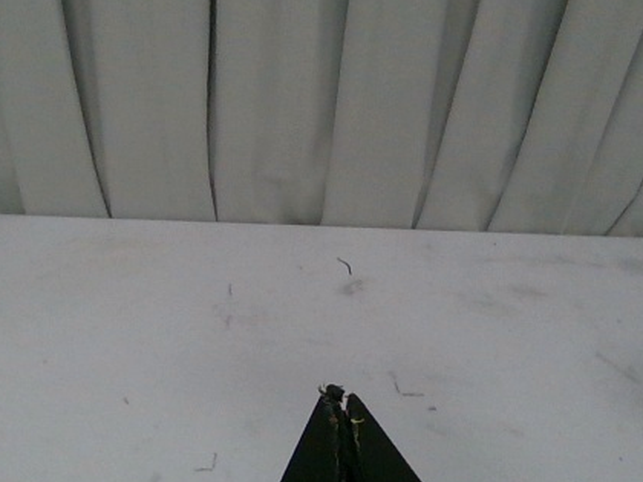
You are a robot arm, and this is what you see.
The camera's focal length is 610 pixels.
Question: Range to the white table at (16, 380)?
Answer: I'd say 45.5cm.

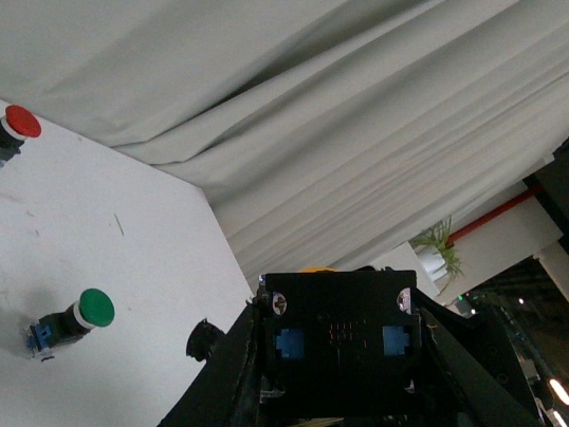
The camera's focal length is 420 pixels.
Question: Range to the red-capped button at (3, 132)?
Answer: I'd say 42.4cm.

